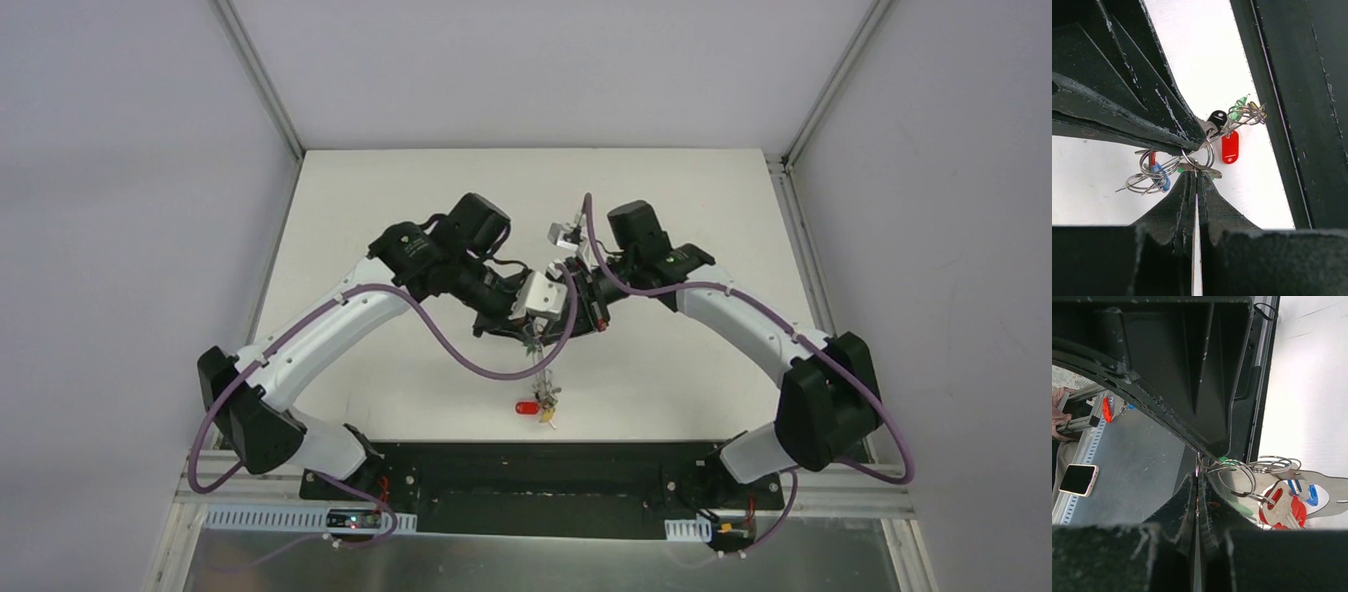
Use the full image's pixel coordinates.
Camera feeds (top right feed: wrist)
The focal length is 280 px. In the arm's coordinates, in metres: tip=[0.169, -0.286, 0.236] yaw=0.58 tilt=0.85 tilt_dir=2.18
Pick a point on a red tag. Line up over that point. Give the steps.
Red tag: at (1231, 146)
Where the gripper would land: (1205, 153)
Offset right in the image ≈ 0.033 m
Offset up in the image ≈ 0.010 m
Image right, in the arm's axes = (cos(yaw), sin(yaw)) = (cos(0.58), sin(0.58)) = (0.836, 0.548)
Image up, in the arm's axes = (-sin(yaw), cos(yaw)) = (-0.548, 0.836)
Move = offset right × image right + offset up × image up = 0.033 × (0.836, 0.548) + 0.010 × (-0.548, 0.836) = (0.022, 0.026) m
New position = tip + move = (0.169, -0.286) + (0.022, 0.026) = (0.191, -0.260) m
Distance to move = √(0.022² + 0.026²) = 0.034 m
Lined up already (within 0.02 m)? 0.034 ≥ 0.02, so no
